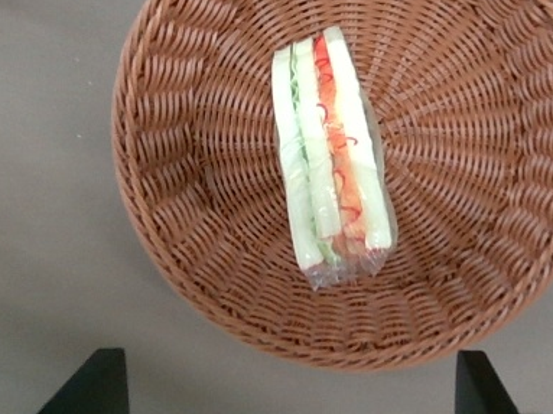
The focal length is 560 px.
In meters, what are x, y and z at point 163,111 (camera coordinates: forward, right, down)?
(0.363, -0.071, -0.061)

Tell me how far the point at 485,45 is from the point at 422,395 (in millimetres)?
260

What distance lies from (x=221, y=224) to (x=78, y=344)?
155 millimetres

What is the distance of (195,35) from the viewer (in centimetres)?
35.3

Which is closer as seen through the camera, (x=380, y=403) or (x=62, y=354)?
(x=380, y=403)

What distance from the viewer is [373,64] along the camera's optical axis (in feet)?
1.16

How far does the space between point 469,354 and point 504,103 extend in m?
0.26

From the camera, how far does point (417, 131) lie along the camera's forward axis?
0.36 meters

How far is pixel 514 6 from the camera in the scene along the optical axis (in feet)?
1.01

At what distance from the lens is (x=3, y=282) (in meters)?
0.45

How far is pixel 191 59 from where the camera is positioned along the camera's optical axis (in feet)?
1.19

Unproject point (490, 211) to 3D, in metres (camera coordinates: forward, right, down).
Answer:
(0.367, 0.145, 0.003)

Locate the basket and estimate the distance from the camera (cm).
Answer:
(494, 43), 34.1 cm

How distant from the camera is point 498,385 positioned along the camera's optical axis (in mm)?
124

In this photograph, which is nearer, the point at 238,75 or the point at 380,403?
the point at 238,75

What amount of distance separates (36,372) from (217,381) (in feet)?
0.46

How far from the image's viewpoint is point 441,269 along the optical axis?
1.242 feet

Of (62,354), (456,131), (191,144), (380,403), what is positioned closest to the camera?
(456,131)
